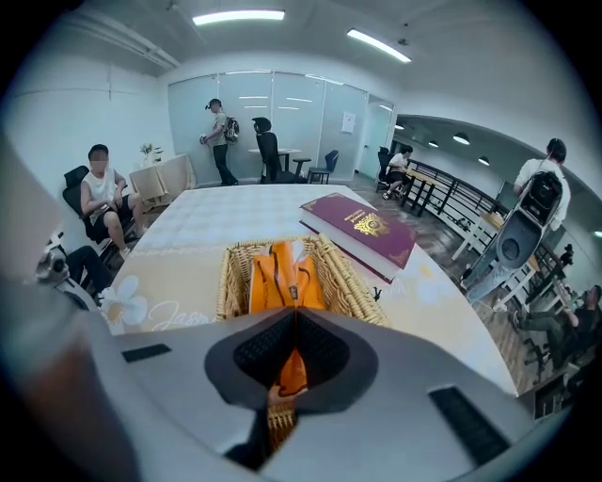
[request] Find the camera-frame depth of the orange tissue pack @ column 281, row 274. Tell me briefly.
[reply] Approximately 134 mm.
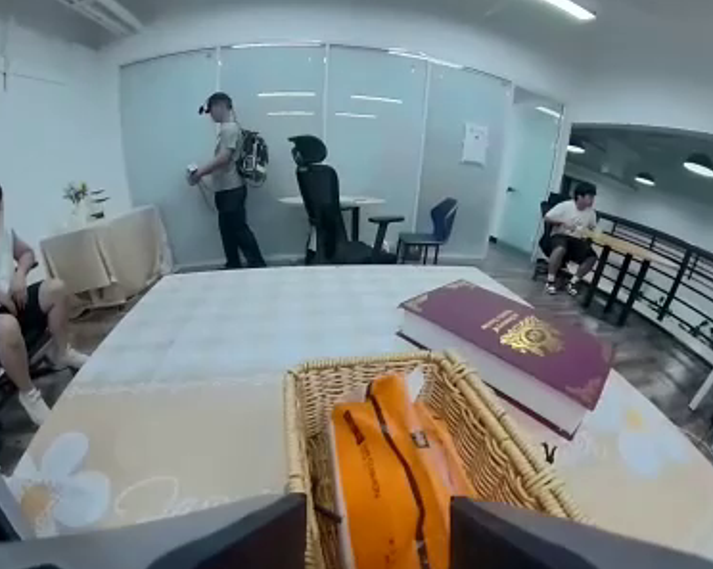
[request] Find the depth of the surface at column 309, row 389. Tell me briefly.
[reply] Approximately 206 mm.
